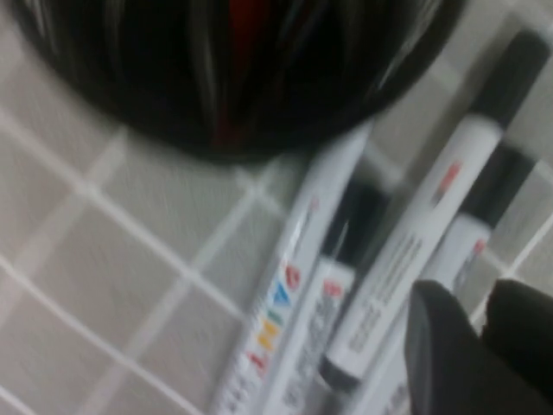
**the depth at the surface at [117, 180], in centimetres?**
Roughly 19.3cm.

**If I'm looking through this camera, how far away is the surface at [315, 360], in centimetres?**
Roughly 19.0cm.

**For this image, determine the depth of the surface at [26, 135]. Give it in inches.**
Roughly 7.5in.

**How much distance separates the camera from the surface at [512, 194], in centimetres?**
Roughly 19.2cm.

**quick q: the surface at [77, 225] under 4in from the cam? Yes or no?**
No.

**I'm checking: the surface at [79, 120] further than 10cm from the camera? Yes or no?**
Yes.

